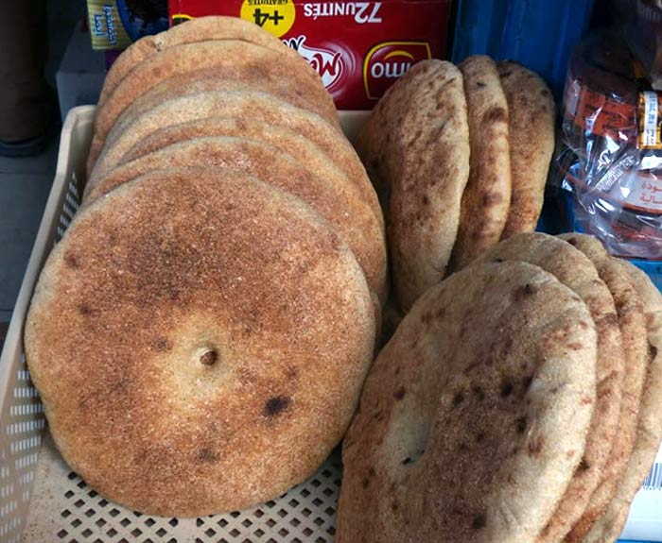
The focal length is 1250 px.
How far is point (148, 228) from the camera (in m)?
0.742
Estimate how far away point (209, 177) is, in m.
0.748
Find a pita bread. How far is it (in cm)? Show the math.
Position in the image: (198, 342)
Edge pixels: (95, 489), (297, 200)
Size in pixels = sqrt((297 - 95)^2 + (489 - 200)^2) = 353 px
True size: about 21.0 cm
Depth = focal length * true size / size in pixels = 1250 * 21.0 / 353 = 74.4 cm
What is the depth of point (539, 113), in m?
0.809
